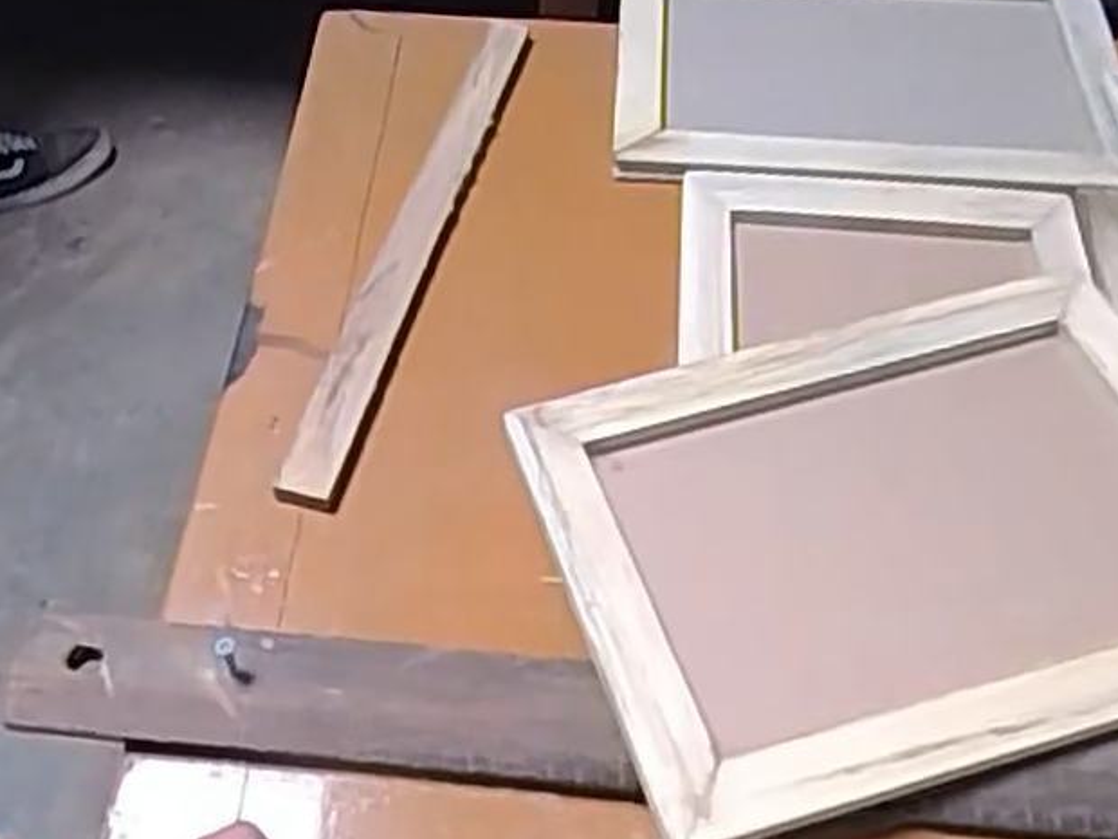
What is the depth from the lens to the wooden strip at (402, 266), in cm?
72.7
